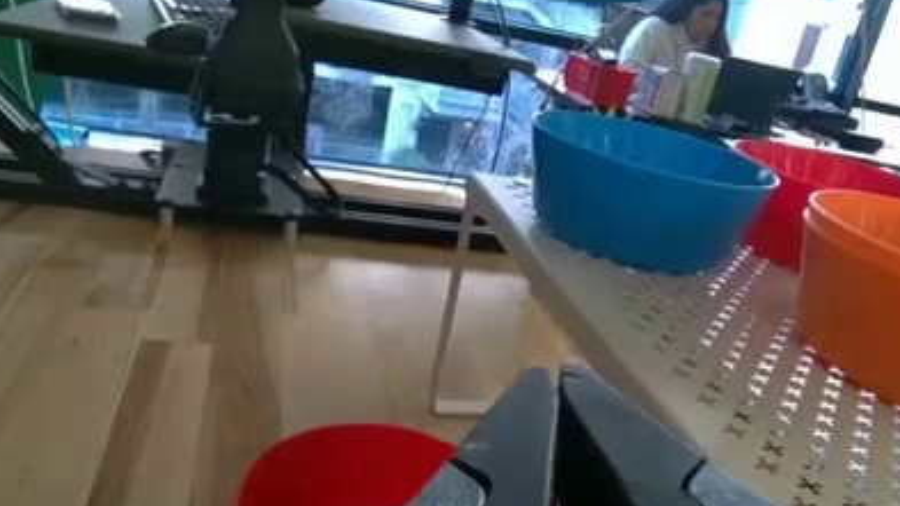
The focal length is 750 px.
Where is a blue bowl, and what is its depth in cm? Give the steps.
Location: (651, 198)
Endpoints: (536, 167), (746, 224)
Size in pixels = √((746 − 536)² + (224 − 167)²) = 218 px
Real size ≈ 9.5 cm
Depth = focal length × real size ÷ size in pixels = 750 × 9.5 ÷ 218 = 32.7 cm
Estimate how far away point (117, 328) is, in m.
0.48
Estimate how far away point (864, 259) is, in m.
0.23
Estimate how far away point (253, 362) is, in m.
0.48
